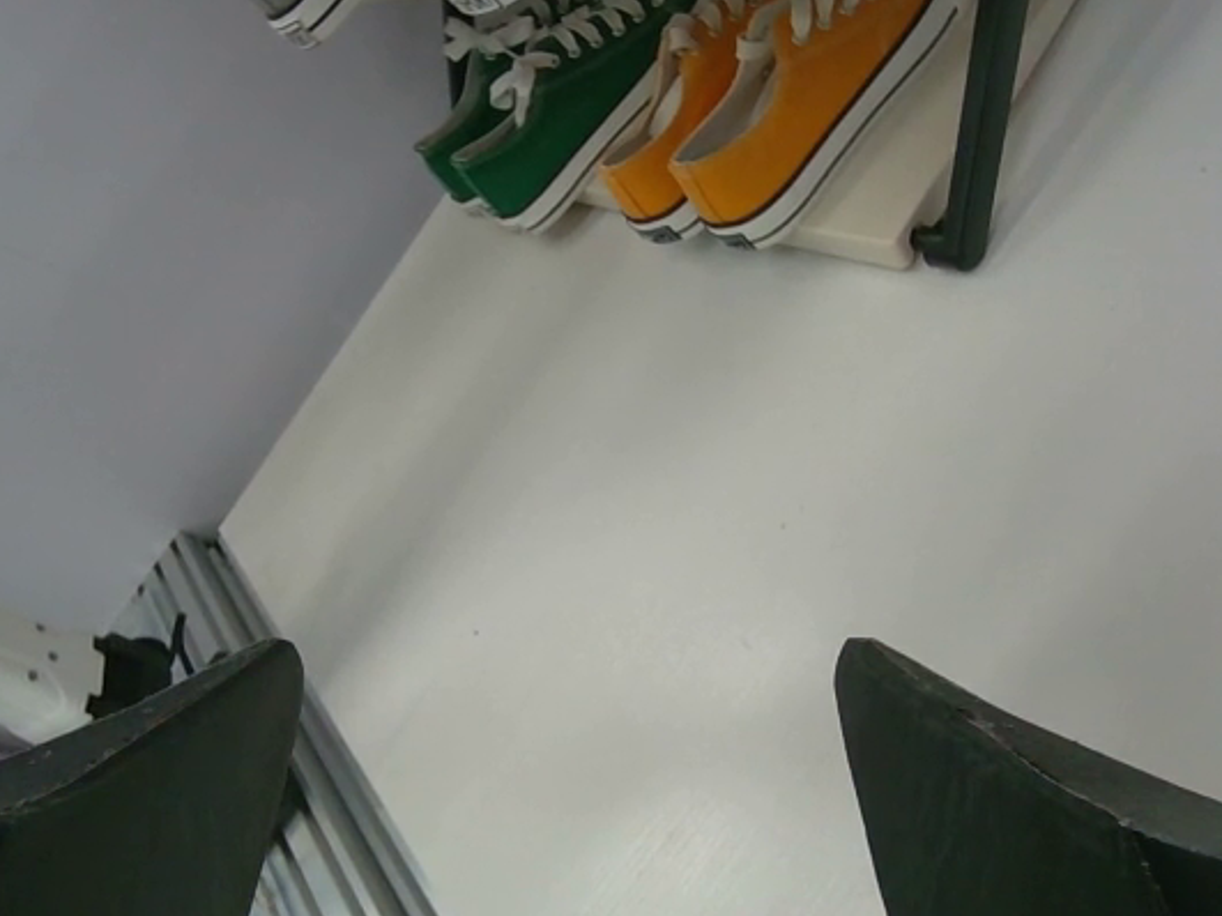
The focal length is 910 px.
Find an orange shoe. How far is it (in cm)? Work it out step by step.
Pixel: (827, 51)
Edges: (748, 28), (868, 124)
Size in the image = √((868 − 748)² + (124 − 28)²) = 154 px
Real size ≈ 8.6 cm
Depth = focal length × real size / size in the image = 910 × 8.6 / 154 = 50.8 cm
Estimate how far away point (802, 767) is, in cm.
43.4
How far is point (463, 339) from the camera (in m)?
0.747
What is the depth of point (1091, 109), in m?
0.470
